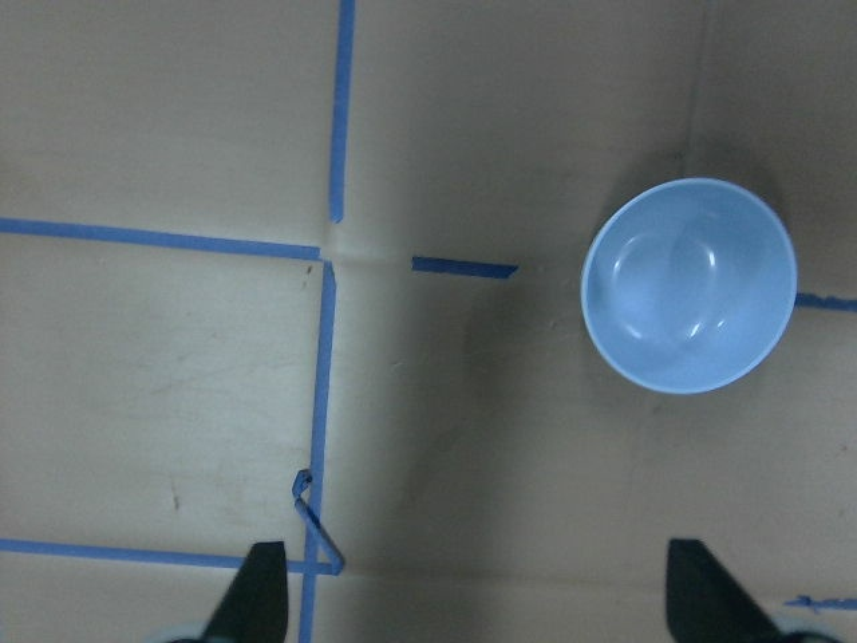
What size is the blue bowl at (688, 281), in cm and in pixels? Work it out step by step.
True size ≈ 13.7 cm
Edge pixels: (688, 178), (688, 393)
Apparent size = 393 - 178 = 215 px
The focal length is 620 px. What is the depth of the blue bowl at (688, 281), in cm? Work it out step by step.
Distance = focal length · true size / apparent size = 620 · 13.7 / 215 = 39.5 cm
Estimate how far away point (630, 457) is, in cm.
46.4
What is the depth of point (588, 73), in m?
0.41
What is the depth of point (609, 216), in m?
0.43
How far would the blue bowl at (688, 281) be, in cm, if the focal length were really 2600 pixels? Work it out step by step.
Distance = focal length · true size / apparent size = 2600 · 13.7 / 215 = 165.7 cm
